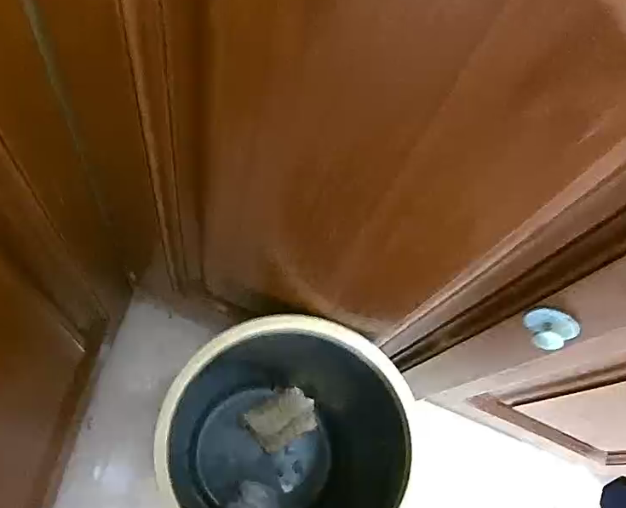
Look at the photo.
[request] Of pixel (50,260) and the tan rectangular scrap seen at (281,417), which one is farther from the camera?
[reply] tan rectangular scrap seen at (281,417)
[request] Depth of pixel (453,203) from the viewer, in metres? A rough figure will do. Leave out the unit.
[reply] 0.27
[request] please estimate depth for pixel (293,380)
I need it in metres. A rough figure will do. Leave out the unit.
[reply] 0.60
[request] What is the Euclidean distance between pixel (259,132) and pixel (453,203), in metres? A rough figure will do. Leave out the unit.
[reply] 0.11
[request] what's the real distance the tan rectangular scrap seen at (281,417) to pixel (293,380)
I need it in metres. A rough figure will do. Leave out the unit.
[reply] 0.05
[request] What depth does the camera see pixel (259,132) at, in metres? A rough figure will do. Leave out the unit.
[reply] 0.28
